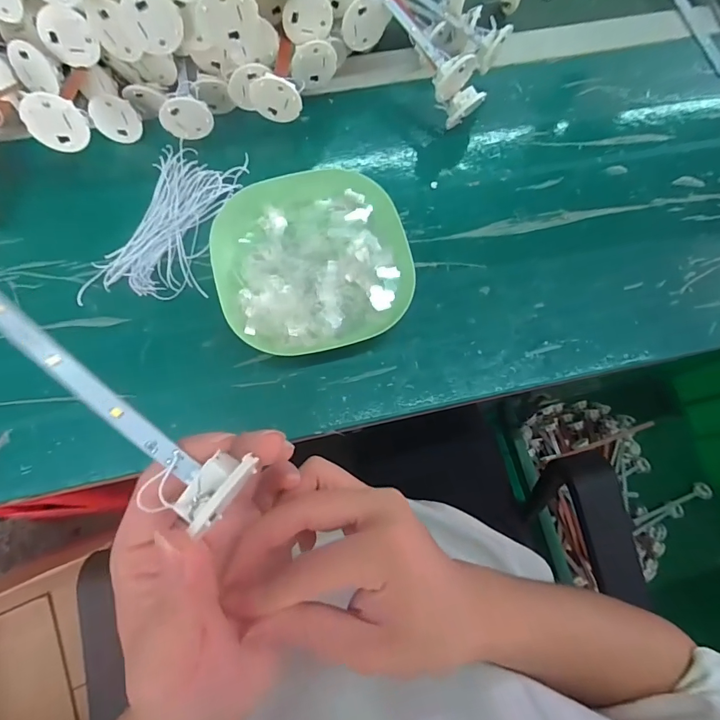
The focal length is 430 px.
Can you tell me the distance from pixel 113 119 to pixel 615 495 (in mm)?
605

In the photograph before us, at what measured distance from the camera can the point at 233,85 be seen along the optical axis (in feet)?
1.11

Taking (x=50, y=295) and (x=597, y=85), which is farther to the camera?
(x=597, y=85)

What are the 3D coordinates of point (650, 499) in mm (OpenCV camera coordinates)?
(800, 384, 1174)

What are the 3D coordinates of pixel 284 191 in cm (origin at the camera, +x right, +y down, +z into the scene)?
(-6.1, -13.6, 34.3)

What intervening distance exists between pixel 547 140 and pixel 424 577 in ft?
1.24

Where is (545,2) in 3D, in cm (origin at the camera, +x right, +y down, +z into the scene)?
(19.7, -37.9, 45.2)

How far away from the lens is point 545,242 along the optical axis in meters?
0.36

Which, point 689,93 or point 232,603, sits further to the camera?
point 689,93

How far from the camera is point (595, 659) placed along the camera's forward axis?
26.9 centimetres

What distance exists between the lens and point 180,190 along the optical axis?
35.0 cm

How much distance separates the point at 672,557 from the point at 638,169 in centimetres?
122.8

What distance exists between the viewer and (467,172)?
37.2cm

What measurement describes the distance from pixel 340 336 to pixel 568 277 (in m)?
0.19

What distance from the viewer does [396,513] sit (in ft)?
0.68

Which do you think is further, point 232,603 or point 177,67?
point 177,67

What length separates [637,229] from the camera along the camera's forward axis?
365mm

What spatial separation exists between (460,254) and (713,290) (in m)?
0.21

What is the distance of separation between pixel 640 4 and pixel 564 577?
72.1 cm

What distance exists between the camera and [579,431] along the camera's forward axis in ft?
3.31

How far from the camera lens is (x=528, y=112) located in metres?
0.40

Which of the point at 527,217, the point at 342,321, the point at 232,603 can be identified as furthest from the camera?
the point at 527,217

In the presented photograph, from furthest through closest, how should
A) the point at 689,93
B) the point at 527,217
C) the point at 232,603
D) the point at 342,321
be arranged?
the point at 689,93, the point at 527,217, the point at 342,321, the point at 232,603
